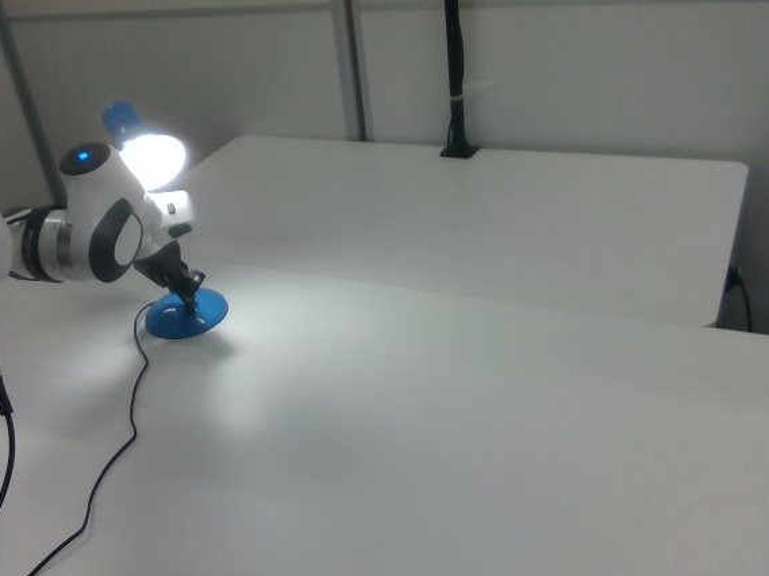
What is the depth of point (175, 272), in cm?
125.6
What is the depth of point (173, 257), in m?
1.235
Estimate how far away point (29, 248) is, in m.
1.065
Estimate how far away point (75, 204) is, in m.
1.052
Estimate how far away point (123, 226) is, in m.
1.067
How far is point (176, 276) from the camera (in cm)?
126.8
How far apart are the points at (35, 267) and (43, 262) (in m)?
0.016
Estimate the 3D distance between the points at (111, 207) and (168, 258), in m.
0.172
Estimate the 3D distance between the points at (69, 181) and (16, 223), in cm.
9.2
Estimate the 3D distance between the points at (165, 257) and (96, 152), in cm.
20.1
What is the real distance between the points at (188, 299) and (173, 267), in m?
0.118
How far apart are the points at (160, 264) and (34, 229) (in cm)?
20.5
